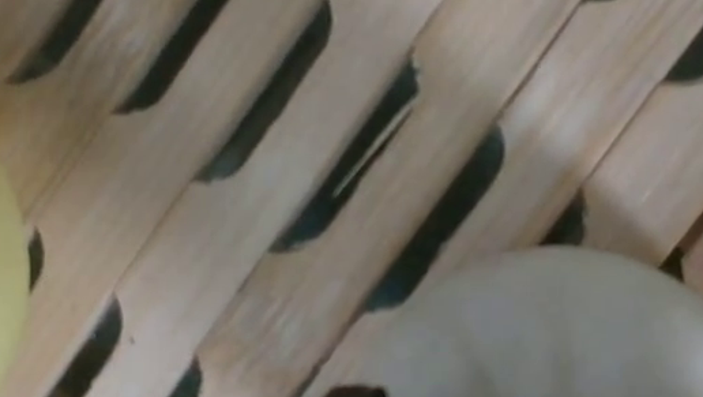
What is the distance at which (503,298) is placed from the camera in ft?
0.442

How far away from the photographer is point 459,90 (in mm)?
160

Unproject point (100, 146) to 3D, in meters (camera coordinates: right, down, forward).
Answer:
(-0.034, -0.007, 0.172)

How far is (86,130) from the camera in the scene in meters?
0.172

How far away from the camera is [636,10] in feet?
0.503

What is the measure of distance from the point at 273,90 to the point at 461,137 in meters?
0.027

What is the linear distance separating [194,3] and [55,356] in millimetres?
52

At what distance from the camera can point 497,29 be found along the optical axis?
15.8 centimetres

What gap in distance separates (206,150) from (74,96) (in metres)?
0.020

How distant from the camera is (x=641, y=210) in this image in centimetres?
15.6

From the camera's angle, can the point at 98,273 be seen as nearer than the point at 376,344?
No

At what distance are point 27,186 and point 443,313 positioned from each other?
67 mm

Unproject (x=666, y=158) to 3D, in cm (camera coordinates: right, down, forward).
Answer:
(4.0, -0.5, 15.5)

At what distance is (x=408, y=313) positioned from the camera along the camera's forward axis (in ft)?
0.482

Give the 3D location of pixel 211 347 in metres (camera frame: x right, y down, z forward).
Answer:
(-0.019, 0.020, 0.171)

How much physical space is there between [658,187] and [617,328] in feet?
0.106

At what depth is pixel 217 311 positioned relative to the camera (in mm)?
171

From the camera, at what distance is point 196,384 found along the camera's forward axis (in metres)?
0.173

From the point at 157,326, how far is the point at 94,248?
0.014m
